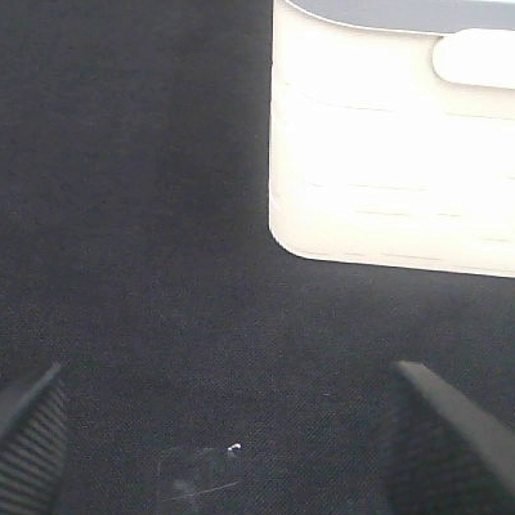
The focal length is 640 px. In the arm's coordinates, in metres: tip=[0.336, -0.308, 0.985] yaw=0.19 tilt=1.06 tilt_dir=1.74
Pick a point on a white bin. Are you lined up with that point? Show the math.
White bin: pixel (453, 92)
Where the gripper would land if lowered straight down: below the image
Error right in the image: about 0.116 m
Error up in the image: about 0.201 m
Image right, in the arm's axes = (cos(yaw), sin(yaw)) = (cos(0.19), sin(0.19)) = (0.982, 0.189)
Image up, in the arm's axes = (-sin(yaw), cos(yaw)) = (-0.189, 0.982)
Move = error right * image right + error up * image up = 0.116 * (0.982, 0.189) + 0.201 * (-0.189, 0.982) = (0.076, 0.219) m
New position = tip + move = (0.336, -0.308) + (0.076, 0.219) = (0.412, -0.089) m
Length of the move = sqrt(0.076^2 + 0.219^2) = 0.232 m
Lined up (within 0.02 m)? 0.232 >= 0.02, so no
